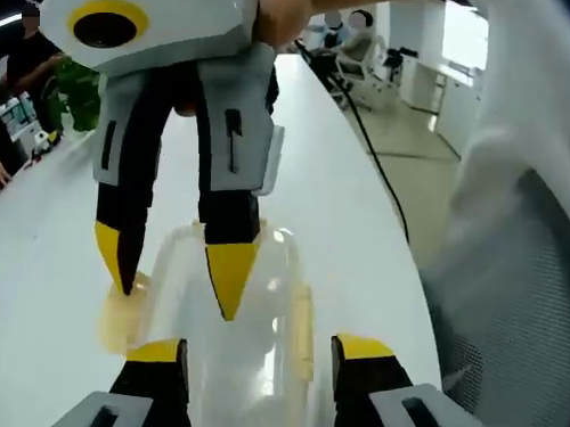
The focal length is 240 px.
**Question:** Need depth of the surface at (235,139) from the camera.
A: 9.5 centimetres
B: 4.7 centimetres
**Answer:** A

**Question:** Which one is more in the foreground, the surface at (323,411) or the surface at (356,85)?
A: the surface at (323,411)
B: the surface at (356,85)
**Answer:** A

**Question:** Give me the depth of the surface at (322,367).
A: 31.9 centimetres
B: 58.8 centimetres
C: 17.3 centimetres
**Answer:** C

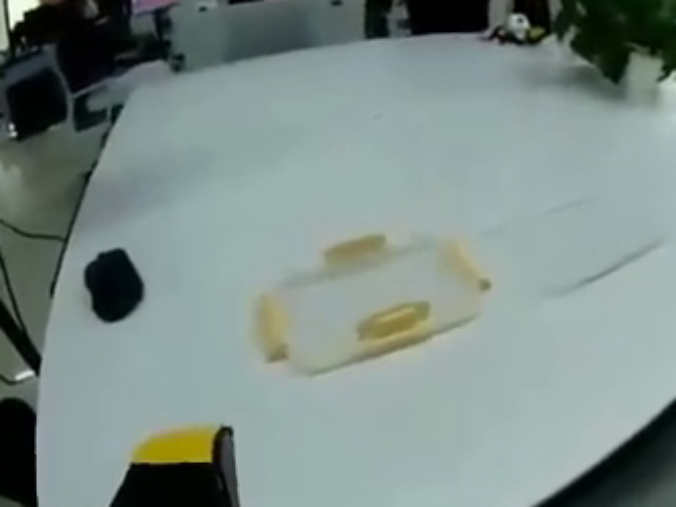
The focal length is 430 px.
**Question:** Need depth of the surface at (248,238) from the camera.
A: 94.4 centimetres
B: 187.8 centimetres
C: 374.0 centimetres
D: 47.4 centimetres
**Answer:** D

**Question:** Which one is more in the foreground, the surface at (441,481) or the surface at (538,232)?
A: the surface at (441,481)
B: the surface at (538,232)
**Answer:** A

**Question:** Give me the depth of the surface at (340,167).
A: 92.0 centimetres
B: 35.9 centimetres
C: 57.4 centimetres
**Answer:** C

